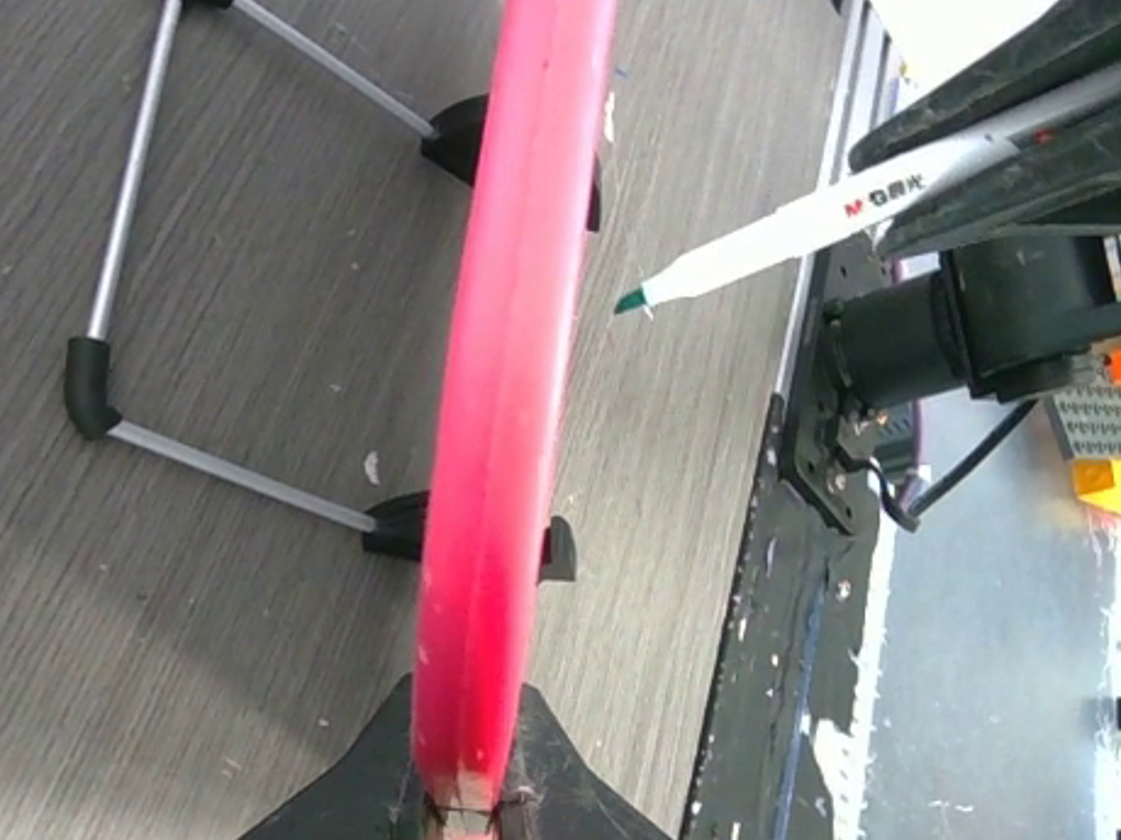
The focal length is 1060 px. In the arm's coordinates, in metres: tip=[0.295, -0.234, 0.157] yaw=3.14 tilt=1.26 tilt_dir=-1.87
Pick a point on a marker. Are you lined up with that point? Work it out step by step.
Marker: pixel (863, 200)
Going straight down, the gripper lands at: (64, 768)
Offset right in the picture ≈ 0.069 m
Offset up in the picture ≈ 0.096 m
Picture right, in the arm's axes = (cos(yaw), sin(yaw)) = (cos(3.14), sin(3.14)) = (-1.000, 0.002)
Picture up, in the arm's axes = (-sin(yaw), cos(yaw)) = (-0.002, -1.000)
Move = offset right × picture right + offset up × picture up = 0.069 × (-1.000, 0.002) + 0.096 × (-0.002, -1.000) = (-0.069, -0.096) m
Target = tip + move = (0.295, -0.234) + (-0.069, -0.096) = (0.226, -0.330) m
Length of the move = √((-0.069)² + (-0.096)²) = 0.118 m
Lined up (within 0.02 m)? 0.118 ≥ 0.02, so no
